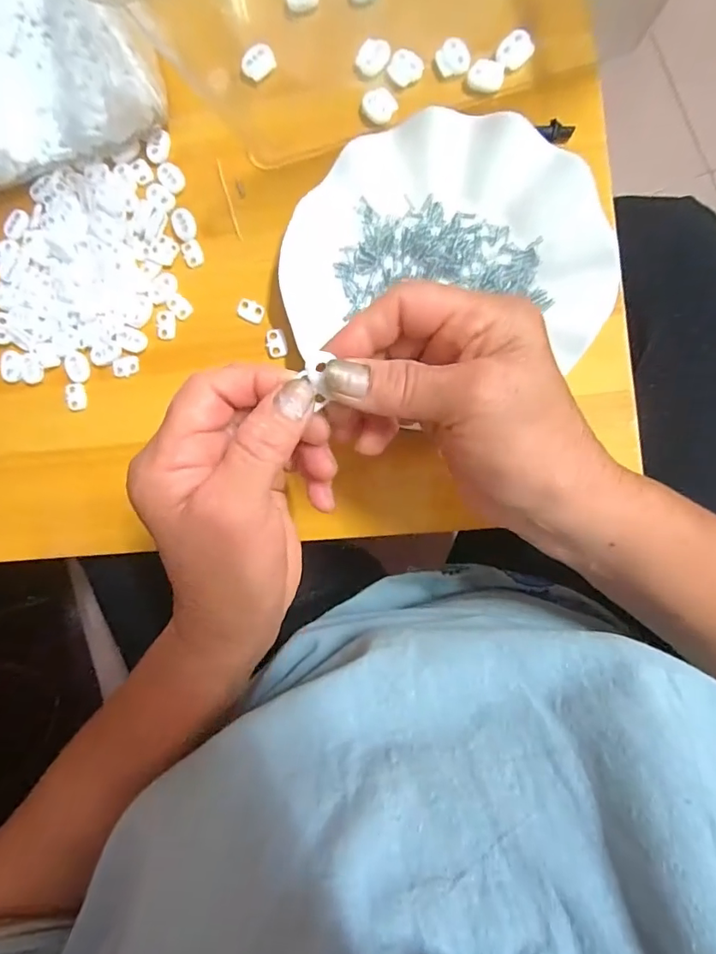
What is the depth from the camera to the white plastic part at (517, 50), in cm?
31.4
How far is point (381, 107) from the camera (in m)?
0.326
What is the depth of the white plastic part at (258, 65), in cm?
34.5
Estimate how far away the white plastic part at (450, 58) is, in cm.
32.1
